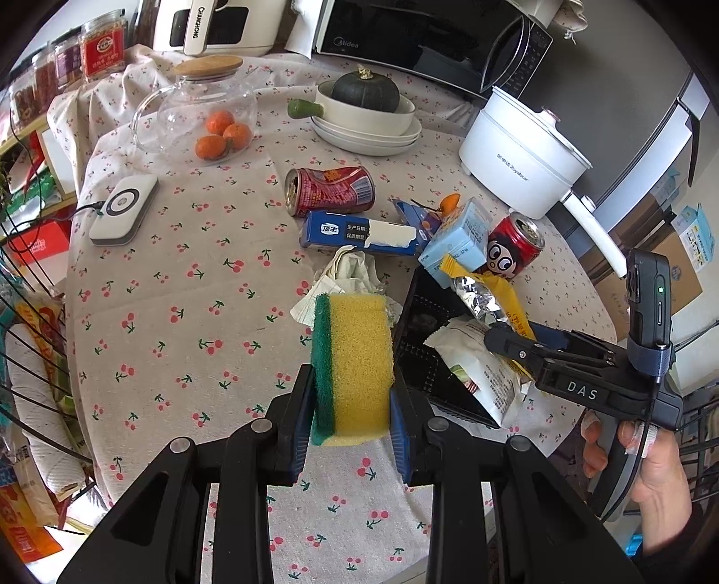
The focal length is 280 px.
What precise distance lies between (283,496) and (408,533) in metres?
0.098

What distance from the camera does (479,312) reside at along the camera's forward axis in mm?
192

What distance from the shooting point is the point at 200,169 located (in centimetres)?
26.6

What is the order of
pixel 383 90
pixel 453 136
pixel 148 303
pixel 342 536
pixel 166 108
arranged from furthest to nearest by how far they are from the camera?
pixel 453 136 → pixel 383 90 → pixel 166 108 → pixel 148 303 → pixel 342 536

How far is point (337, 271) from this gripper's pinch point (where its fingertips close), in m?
0.090

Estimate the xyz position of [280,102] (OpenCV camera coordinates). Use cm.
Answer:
(-11.5, -32.7, 35.1)

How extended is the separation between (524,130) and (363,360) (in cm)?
44.0

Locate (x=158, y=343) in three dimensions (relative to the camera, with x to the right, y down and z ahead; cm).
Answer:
(-14.6, 3.1, 17.0)

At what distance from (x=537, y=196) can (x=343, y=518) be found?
1.705ft

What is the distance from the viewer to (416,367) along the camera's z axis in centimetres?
19.1

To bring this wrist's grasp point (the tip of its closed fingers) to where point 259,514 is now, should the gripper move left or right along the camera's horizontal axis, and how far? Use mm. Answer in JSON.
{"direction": "left", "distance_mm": 20}

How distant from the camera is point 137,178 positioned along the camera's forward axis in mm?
218

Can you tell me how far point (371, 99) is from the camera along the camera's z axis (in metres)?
0.304

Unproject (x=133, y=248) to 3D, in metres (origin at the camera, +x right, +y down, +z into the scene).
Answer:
(-0.207, -0.051, 0.197)

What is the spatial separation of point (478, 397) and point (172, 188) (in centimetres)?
36.3

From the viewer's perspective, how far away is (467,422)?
0.209 metres

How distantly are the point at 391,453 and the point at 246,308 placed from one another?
0.157 meters

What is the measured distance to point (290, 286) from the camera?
0.227m

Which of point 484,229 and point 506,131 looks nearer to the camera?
point 484,229

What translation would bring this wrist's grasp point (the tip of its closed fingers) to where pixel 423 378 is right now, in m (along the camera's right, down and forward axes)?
(0.052, 0.019, 0.058)

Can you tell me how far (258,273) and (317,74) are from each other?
37.2cm

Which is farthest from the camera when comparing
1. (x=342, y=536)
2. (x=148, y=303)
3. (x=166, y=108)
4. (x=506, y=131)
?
(x=506, y=131)

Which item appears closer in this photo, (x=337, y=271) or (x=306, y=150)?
(x=337, y=271)

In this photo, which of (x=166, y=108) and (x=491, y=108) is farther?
(x=491, y=108)

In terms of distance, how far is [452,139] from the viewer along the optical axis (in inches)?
19.14

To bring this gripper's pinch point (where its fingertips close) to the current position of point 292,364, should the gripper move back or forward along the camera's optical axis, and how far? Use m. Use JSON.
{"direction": "forward", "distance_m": 0.066}

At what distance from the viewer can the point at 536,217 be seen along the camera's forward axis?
418 mm
